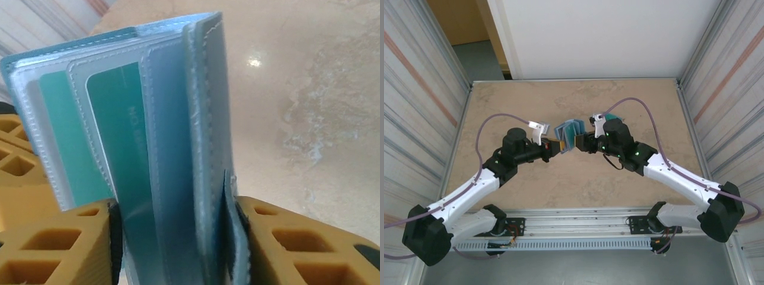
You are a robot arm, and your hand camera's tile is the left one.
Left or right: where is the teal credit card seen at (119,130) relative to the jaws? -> Going by the photo, left.
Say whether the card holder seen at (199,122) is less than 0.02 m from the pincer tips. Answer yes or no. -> no
